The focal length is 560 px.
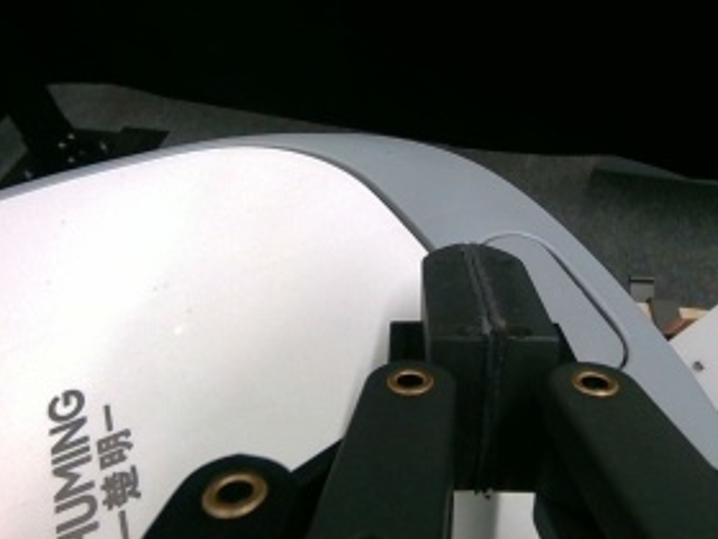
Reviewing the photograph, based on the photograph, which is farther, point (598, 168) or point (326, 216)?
point (598, 168)

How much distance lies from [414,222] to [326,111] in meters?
1.266

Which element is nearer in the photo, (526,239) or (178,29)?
(526,239)

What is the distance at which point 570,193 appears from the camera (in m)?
1.409

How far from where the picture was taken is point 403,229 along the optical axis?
0.132m

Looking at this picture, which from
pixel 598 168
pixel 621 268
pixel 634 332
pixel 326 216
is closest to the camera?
pixel 634 332

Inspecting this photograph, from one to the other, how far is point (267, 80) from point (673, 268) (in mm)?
1047

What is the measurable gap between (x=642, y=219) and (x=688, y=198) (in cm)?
15.6

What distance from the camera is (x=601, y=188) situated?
1407 millimetres

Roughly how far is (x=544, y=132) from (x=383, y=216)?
1190 millimetres

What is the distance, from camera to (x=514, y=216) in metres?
0.134

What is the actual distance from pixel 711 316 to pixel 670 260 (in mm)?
1181

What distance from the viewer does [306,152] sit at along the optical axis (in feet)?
0.495

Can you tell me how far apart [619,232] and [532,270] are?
1359 mm

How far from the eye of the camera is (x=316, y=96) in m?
1.310

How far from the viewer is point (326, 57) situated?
1210mm

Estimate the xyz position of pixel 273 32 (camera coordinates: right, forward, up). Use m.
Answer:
(-0.180, 1.197, 0.507)

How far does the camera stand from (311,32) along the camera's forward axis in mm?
1169

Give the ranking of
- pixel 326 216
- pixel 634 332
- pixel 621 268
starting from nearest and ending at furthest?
pixel 634 332
pixel 326 216
pixel 621 268

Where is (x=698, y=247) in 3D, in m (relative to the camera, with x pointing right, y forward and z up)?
(0.824, 1.266, 0.052)

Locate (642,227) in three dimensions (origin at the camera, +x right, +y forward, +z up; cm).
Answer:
(70.9, 132.1, 10.6)

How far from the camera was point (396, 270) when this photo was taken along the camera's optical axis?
117 millimetres

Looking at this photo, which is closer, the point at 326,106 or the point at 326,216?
the point at 326,216
